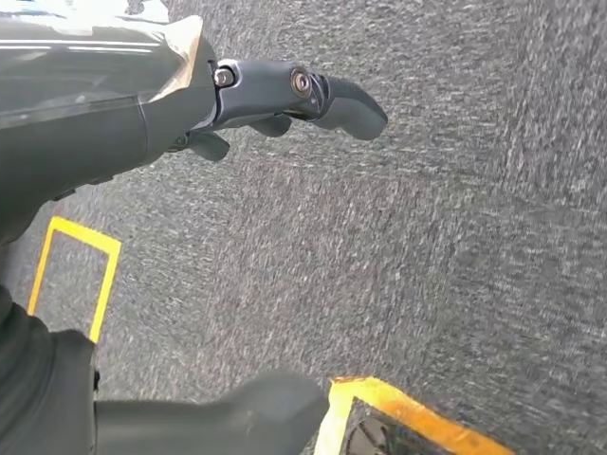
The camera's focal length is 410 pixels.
**Tell me the distance from the viewpoint to point [580, 154]. Roughly is fine. Answer in a sentence.**
The camera is 39 cm from point [580, 154].

**Tell me the distance from the viewpoint to point [374, 252]. Roughly is fine. Answer in a sentence.**
The camera is 50 cm from point [374, 252].

**Tell me the distance from the viewpoint to point [429, 283]. Roughly is fine. Answer in a sentence.**
The camera is 46 cm from point [429, 283].

**Tell me the distance from the viewpoint to point [241, 364]. Roughly is fine. Answer in a sentence.**
The camera is 60 cm from point [241, 364].

**Tell me the distance from the viewpoint to point [206, 332]. Roughly is fine. Answer in a sentence.**
The camera is 63 cm from point [206, 332].

**Tell me the distance from the viewpoint to point [502, 286]. Roughly is fine. Answer in a sentence.**
The camera is 43 cm from point [502, 286].

**Find the distance between point [493, 45] and the camera. Roughly is fine. Tell me briefly.**
Estimated at 43 cm.

